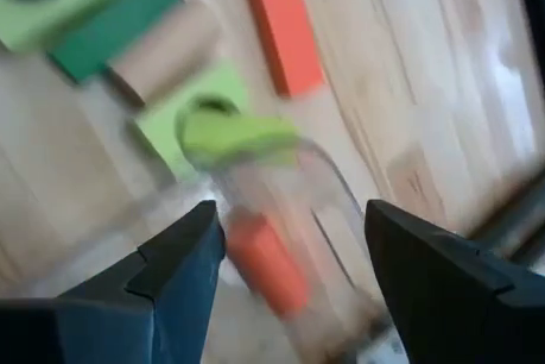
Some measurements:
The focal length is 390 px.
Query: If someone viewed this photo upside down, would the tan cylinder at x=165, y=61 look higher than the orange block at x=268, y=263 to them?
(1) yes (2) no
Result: (2)
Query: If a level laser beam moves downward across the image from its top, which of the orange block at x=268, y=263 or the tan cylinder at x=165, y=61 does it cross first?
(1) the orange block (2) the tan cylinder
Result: (2)
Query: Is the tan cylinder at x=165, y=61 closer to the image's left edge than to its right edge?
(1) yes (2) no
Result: (1)
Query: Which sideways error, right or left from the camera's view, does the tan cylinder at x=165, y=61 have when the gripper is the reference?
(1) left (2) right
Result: (1)
